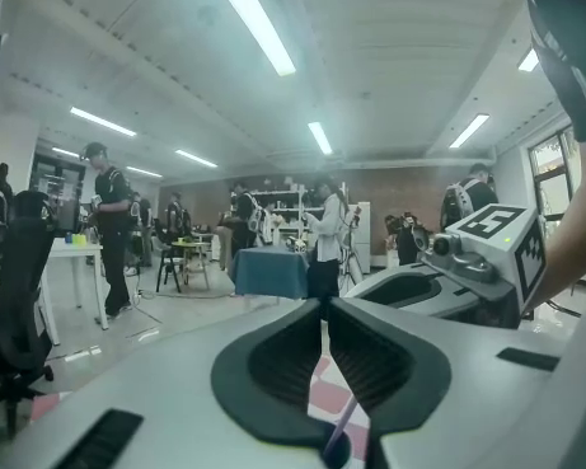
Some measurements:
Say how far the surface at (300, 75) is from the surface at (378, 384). 2.75 m
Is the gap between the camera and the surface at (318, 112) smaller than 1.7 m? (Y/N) N
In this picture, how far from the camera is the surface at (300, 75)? 1.92 m
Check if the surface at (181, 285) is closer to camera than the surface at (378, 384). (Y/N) N
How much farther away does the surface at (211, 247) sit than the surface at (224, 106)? 2.30 m
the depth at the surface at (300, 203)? 4.38 m
